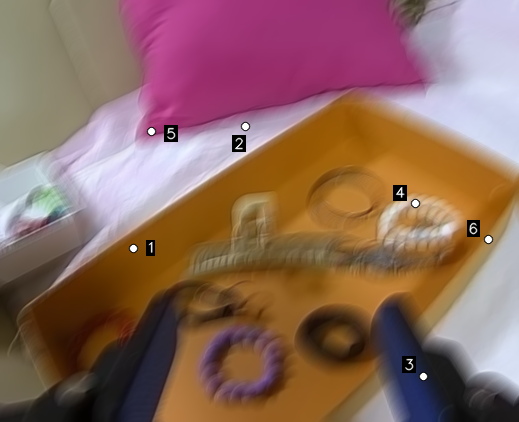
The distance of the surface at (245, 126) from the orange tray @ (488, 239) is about 313 mm.
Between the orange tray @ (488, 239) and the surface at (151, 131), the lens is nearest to the orange tray @ (488, 239).
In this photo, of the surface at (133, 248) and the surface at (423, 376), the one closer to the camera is the surface at (423, 376).
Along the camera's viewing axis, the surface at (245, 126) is 508 mm out.
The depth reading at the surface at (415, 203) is 375 mm.
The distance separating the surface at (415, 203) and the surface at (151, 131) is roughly 313 mm.
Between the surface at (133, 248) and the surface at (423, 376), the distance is 281 mm.
